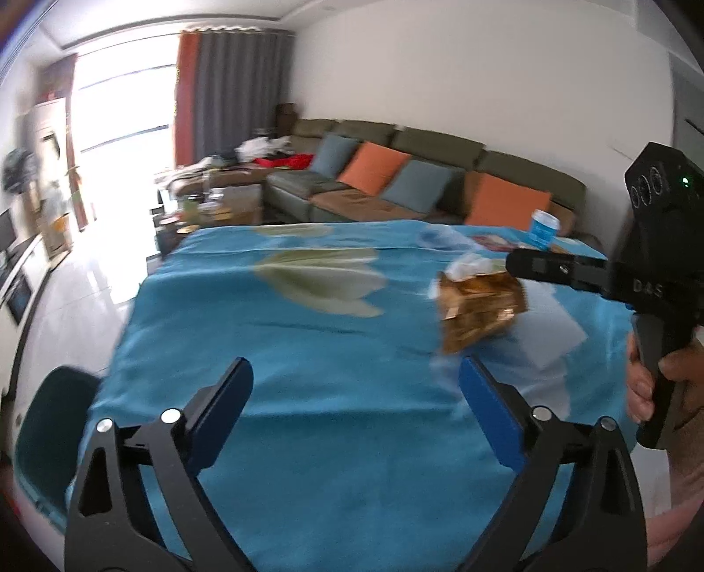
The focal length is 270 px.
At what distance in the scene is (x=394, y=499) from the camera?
12.1cm

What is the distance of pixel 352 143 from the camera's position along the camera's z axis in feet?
6.68

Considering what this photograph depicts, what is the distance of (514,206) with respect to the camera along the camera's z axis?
1.25m

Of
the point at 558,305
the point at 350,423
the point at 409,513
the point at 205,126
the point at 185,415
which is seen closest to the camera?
the point at 185,415

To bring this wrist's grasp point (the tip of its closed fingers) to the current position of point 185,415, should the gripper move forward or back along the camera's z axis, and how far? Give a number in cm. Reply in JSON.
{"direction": "back", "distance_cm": 6.5}

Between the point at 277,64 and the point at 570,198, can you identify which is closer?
the point at 570,198

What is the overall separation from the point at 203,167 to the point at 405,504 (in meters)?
2.67

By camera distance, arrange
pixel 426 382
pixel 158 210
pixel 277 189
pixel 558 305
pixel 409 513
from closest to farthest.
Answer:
1. pixel 409 513
2. pixel 426 382
3. pixel 558 305
4. pixel 158 210
5. pixel 277 189

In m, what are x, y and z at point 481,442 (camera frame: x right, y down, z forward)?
(0.088, 0.110, 0.150)

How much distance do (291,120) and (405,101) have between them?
176.8 centimetres

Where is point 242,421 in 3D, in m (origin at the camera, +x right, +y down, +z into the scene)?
(-0.071, 0.086, 0.144)

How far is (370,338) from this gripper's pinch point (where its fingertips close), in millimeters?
104

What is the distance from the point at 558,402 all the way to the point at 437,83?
2.29 meters

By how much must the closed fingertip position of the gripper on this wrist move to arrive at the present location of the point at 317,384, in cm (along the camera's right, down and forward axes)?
(-2.6, 3.6, 5.1)

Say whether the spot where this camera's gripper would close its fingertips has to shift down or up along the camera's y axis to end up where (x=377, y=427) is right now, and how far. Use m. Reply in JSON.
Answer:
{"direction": "down", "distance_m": 0.058}

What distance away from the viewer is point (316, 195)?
1777mm

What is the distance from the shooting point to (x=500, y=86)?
50.81 inches

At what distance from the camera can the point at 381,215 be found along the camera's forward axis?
58.37 inches

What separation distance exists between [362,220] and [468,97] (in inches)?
51.47

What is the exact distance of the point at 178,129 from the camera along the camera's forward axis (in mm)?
2397

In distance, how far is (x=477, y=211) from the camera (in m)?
1.40

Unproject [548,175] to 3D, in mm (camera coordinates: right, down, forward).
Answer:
(1164, -654, 1228)

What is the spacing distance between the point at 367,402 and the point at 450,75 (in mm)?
2284

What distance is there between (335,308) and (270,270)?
3.09 inches

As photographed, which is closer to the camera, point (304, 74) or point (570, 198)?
point (570, 198)

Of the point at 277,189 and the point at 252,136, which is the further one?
the point at 252,136

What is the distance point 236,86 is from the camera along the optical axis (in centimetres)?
257.7
